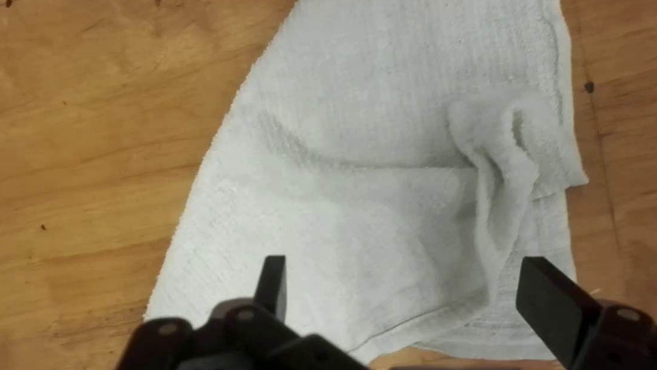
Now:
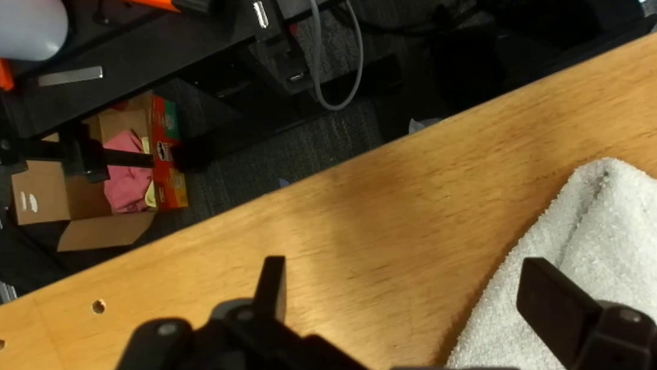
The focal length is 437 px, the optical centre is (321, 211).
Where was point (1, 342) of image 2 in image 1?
out of view
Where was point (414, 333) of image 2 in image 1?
out of view
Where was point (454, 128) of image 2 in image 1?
out of view
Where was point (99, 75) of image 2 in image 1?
out of view
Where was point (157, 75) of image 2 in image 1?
out of view
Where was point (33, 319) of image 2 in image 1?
out of view
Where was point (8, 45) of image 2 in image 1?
out of view
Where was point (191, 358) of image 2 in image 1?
on the gripper
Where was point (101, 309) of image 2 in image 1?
out of view
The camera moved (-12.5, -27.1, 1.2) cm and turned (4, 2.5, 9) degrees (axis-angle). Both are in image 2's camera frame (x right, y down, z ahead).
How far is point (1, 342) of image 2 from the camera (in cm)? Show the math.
In image 1: out of view, so can't triangulate
Depth by eye ≈ 30.1 cm
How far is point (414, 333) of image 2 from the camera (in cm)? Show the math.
In image 1: out of view, so can't triangulate
Depth by eye ≈ 26.4 cm
